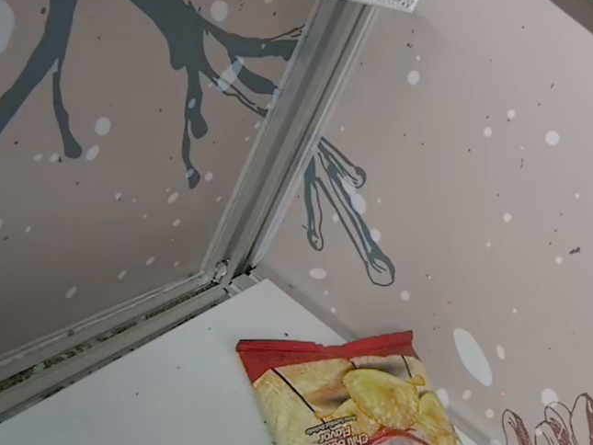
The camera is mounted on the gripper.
(1) Please tell me the depth of point (65, 266) as seen from the camera.
Solution: 567 mm
(2) How far does the camera sit from point (188, 30)?
Solution: 511 mm
(3) Depth check: which is nearer the camera, point (293, 308) or point (118, 155)?
Solution: point (118, 155)
(4) Verify: point (262, 358) has smaller depth from the camera than point (408, 311). Answer yes or no.
Solution: yes
